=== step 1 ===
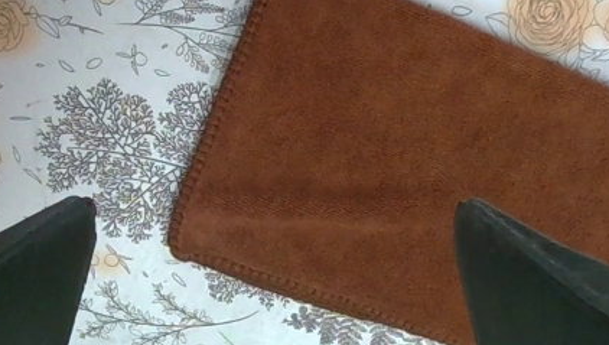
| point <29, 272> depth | 11.2 centimetres |
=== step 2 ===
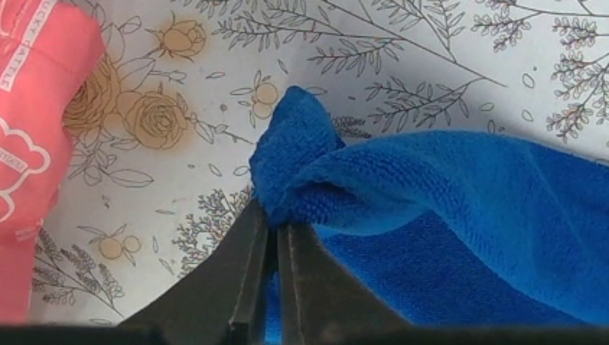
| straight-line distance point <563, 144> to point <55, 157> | 21.5 centimetres |
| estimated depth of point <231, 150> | 28.3 centimetres |
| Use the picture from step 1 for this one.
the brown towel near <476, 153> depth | 28.4 centimetres |
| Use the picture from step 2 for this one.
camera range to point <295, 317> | 8.2 centimetres |
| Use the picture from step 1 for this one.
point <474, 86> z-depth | 27.5 centimetres |
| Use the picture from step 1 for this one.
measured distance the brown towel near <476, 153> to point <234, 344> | 14.9 centimetres |
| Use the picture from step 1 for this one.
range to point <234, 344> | 31.3 centimetres |
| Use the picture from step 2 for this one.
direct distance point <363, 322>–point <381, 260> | 19.6 centimetres |
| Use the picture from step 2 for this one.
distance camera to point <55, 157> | 24.2 centimetres |
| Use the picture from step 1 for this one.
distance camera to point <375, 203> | 28.9 centimetres |
